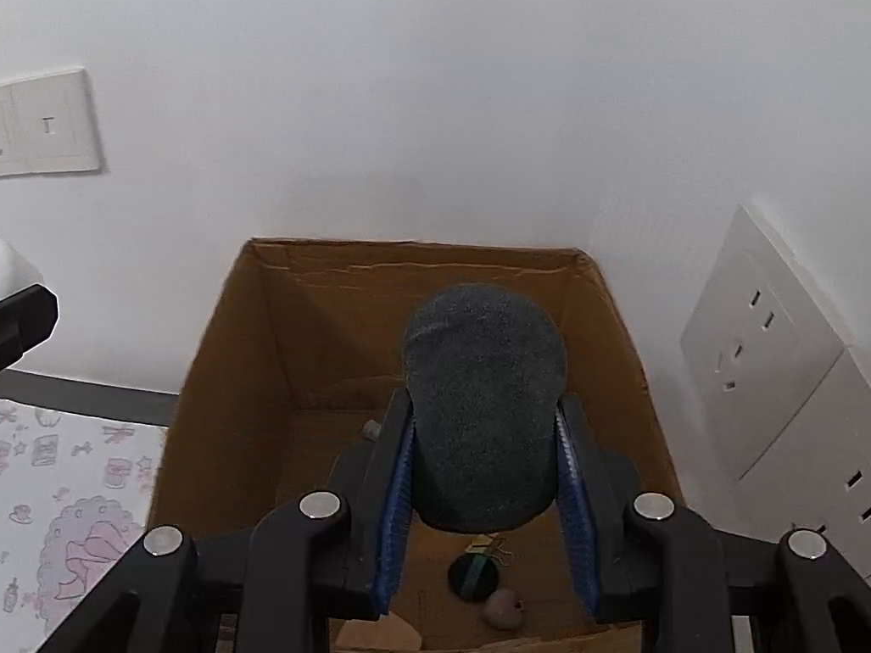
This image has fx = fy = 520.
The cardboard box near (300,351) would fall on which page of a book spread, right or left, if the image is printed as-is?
left
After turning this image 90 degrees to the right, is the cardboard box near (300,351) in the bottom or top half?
top
